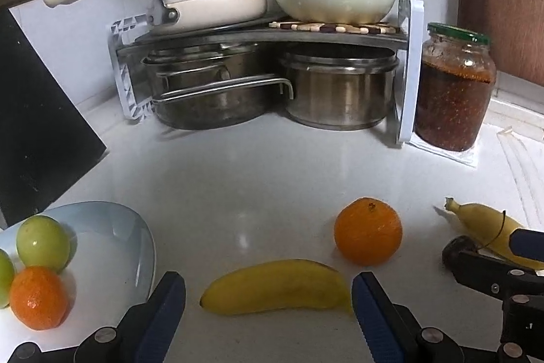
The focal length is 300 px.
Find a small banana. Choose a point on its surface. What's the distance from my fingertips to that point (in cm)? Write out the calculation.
Where the fingertips would meet: at (267, 276), depth ≈ 13.1 cm
Small banana: at (286, 282), depth ≈ 16.6 cm
Ahead = object depth - fingertip depth = 16.6 - 13.1 = 3.5 cm
Right of the fingertips ≈ 1.1 cm
Down from the fingertips ≈ 1.3 cm
Straight-line distance = sqrt(ahead^2 + right^2 + down^2) = sqrt(3.5^2 + 1.1^2 + 1.3^2) = 3.9 cm
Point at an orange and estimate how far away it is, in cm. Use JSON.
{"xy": [367, 229], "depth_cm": 18.3}
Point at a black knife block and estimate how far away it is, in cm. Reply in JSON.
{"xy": [16, 135], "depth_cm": 22.1}
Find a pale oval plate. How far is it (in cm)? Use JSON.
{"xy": [107, 276], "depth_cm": 19.6}
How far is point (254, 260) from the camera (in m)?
0.212
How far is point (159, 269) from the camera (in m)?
0.209
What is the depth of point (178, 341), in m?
0.161
